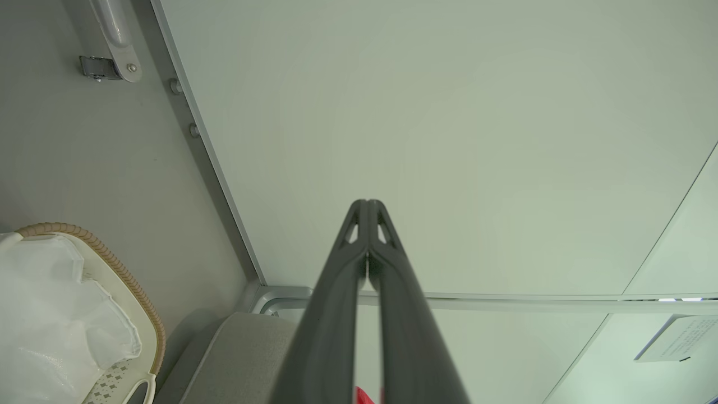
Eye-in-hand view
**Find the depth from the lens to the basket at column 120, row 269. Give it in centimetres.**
Looks like 35.2 cm.

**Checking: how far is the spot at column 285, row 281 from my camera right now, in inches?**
Roughly 35.3 in.

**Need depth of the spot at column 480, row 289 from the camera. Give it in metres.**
The depth is 0.827 m.

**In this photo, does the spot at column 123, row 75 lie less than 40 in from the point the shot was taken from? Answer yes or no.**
Yes.

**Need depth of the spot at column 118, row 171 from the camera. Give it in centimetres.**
49.5 cm.

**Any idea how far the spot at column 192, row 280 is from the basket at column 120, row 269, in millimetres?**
roughly 366 mm

